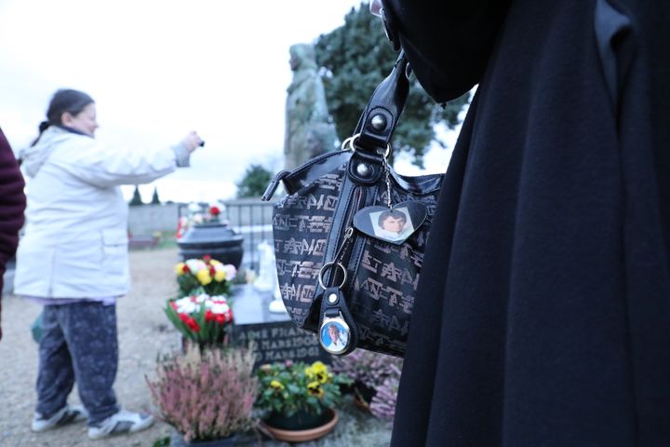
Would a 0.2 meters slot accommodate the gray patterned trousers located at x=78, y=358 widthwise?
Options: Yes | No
No

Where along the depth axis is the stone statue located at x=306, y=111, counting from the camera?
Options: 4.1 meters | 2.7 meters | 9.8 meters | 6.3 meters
4.1 meters

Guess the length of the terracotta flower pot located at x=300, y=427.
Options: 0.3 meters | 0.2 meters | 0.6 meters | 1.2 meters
0.3 meters

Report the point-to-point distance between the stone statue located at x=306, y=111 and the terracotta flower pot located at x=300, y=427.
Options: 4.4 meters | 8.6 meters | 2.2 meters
2.2 meters

